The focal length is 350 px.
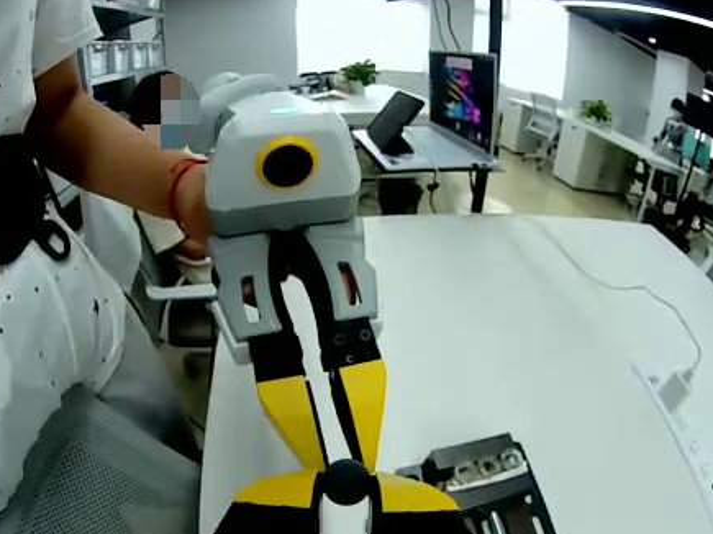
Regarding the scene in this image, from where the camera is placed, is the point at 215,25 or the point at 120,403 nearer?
the point at 120,403

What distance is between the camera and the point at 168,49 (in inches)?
124.94

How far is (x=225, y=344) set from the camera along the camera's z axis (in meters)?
0.408

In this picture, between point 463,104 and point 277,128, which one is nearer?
point 277,128

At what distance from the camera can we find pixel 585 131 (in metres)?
2.690

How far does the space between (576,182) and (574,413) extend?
351.8 centimetres

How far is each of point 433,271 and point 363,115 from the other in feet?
5.442

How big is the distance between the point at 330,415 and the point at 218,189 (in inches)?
10.43

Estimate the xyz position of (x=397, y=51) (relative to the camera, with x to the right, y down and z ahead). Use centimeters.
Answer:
(52.2, -263.5, 363.2)

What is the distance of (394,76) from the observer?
3792 mm

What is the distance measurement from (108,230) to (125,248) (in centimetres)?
6.4

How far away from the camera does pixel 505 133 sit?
3.923 metres

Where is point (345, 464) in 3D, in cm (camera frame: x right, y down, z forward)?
(-0.4, 7.1, 11.2)

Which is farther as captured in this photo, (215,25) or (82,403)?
(215,25)

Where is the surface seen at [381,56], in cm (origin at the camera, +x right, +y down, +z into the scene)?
(32.3, -255.6, 364.7)

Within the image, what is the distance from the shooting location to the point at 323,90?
2784 mm

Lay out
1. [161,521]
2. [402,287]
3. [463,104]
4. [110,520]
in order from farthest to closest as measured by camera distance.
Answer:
1. [463,104]
2. [402,287]
3. [161,521]
4. [110,520]

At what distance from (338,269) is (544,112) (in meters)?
4.166

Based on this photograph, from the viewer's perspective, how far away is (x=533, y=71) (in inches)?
143.99

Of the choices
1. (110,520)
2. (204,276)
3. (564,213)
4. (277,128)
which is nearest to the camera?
(277,128)

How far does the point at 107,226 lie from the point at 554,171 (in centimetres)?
392.3

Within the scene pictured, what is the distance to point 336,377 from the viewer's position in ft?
0.474

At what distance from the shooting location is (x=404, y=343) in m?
0.418
